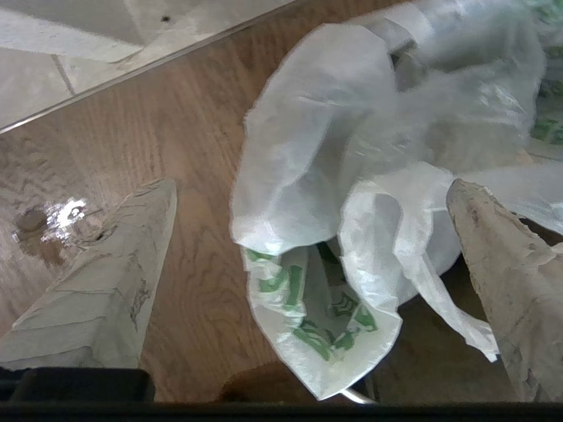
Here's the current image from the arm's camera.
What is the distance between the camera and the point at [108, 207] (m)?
0.494 m

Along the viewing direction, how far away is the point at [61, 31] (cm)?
28.5 cm

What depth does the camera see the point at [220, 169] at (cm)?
46.8 cm

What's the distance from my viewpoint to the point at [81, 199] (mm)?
486 mm

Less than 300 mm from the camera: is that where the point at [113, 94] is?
No

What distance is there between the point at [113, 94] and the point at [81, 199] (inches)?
5.6 in

